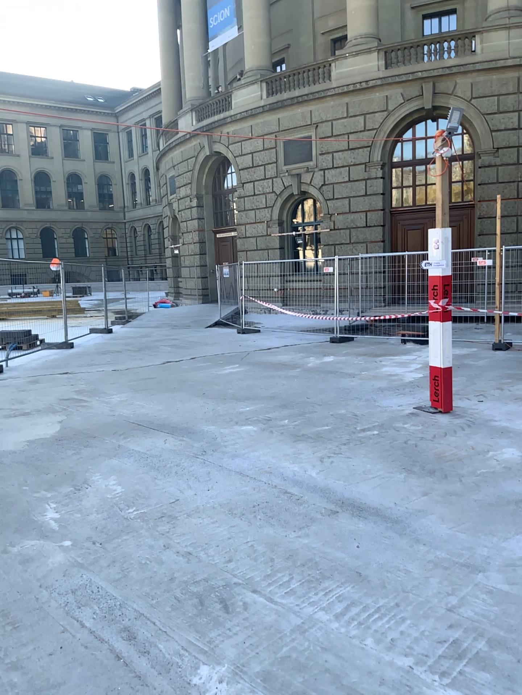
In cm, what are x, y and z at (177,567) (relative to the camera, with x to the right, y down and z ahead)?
(-45, 123, 313)

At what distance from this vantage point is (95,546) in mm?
3393

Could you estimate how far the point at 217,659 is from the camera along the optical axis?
7.79 feet

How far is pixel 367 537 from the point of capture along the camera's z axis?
11.3 feet

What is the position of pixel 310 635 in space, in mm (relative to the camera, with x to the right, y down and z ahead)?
(219, 1293, 2527)

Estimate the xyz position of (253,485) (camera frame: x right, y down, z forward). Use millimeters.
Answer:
(-52, 1088, 4297)

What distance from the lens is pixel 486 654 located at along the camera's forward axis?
2.39 meters

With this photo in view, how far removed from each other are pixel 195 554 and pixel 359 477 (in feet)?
5.27

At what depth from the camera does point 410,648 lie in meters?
2.43

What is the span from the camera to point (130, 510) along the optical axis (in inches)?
153

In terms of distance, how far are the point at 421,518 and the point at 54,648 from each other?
89.2 inches

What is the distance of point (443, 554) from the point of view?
322 cm

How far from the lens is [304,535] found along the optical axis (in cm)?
349

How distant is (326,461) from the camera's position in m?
4.78

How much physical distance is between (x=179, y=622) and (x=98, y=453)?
101 inches
